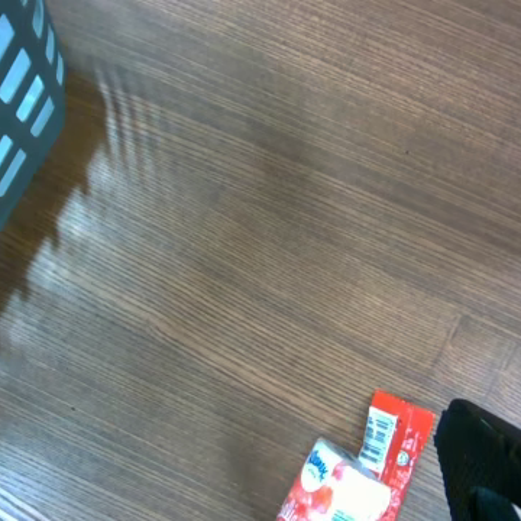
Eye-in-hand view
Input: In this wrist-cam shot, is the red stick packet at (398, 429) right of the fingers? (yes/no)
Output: Yes
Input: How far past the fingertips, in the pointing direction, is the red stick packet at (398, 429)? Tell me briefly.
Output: Still 0.129 m.
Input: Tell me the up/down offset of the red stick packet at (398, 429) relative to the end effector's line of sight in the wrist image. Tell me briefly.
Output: Moving 0.133 m down aligns it.
